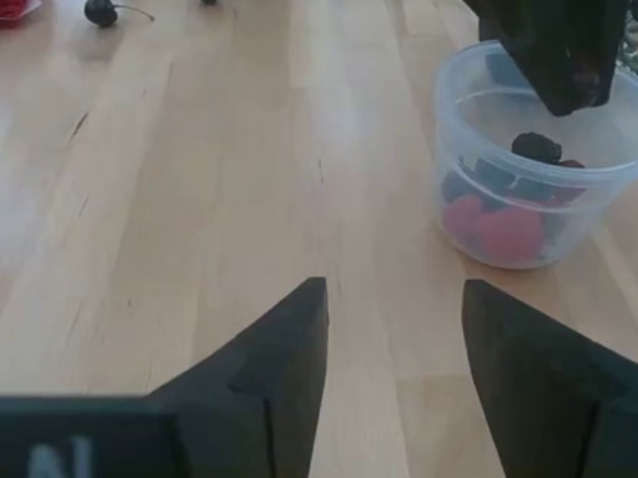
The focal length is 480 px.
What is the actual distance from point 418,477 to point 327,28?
363mm

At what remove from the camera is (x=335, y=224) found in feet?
0.91

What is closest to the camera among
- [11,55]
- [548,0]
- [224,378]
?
[224,378]

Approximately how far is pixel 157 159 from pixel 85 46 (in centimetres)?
16.5

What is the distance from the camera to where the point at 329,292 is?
0.810ft

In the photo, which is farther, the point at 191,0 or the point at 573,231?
the point at 191,0

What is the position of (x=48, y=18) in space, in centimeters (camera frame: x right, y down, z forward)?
(-23.6, -19.2, 43.4)

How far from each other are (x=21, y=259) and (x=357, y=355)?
0.18 metres

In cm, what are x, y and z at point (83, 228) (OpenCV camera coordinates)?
(-13.0, -0.6, 27.6)

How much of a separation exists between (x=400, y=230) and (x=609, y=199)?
4.19 inches

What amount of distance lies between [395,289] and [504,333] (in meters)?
0.17

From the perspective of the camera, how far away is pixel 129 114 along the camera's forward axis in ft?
1.13

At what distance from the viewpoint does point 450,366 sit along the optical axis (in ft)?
0.72

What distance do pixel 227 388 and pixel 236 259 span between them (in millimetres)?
202

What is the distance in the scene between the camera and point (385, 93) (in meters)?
0.36

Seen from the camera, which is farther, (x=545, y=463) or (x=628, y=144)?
(x=628, y=144)

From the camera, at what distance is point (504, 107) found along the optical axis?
0.878 ft

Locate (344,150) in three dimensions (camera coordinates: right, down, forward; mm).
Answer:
(17, -58, 318)

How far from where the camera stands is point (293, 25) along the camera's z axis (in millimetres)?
426

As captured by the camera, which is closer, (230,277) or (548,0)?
(548,0)

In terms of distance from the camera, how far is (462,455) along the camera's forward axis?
0.19 metres

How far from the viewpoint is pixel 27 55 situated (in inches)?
15.58

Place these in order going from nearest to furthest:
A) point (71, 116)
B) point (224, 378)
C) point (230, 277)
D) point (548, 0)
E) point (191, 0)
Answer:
point (224, 378) → point (548, 0) → point (230, 277) → point (71, 116) → point (191, 0)
